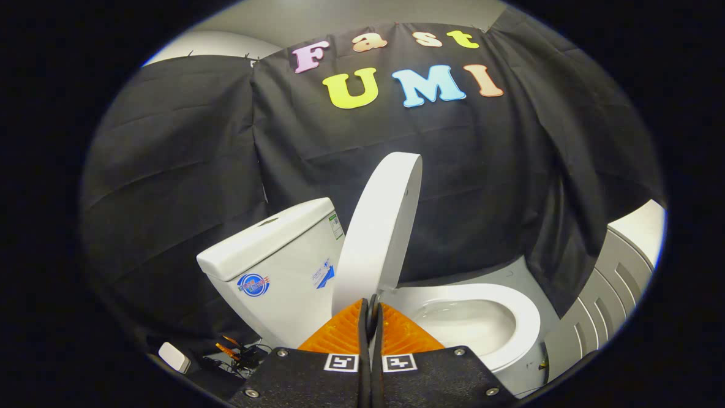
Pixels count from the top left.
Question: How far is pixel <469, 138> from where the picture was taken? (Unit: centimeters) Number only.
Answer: 89.7

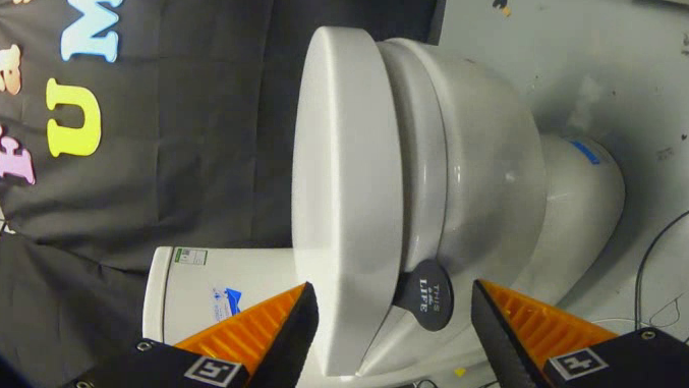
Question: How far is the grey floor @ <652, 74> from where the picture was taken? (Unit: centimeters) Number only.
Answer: 29.4

